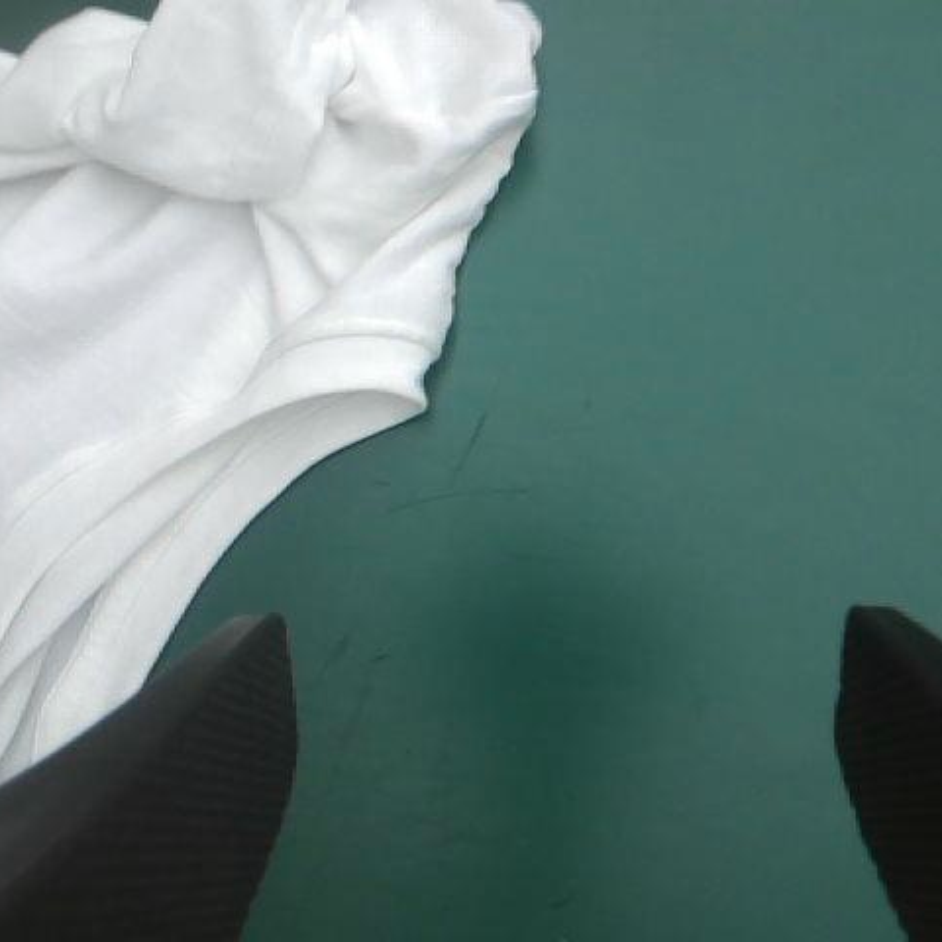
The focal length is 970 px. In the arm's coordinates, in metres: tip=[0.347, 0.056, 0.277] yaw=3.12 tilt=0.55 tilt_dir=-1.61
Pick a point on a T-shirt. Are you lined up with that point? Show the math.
T-shirt: at (201, 214)
Going straight down, the gripper lands at: (538, 634)
Error right in the picture ≈ -0.117 m
Error up in the picture ≈ 0.137 m
Picture right, in the arm's axes = (cos(yaw), sin(yaw)) = (cos(3.12), sin(3.12)) = (-1.000, 0.022)
Picture up, in the arm's axes = (-sin(yaw), cos(yaw)) = (-0.022, -1.000)
Move = error right * picture right + error up * picture up = -0.117 * (-1.000, 0.022) + 0.137 * (-0.022, -1.000) = (0.114, -0.140) m
Goal = tip + move = (0.347, 0.056) + (0.114, -0.140) = (0.461, -0.084) m
Length of the move = sqrt(0.114^2 + (-0.140)^2) = 0.181 m
Lined up (within 0.02 m)? 0.181 >= 0.02, so no
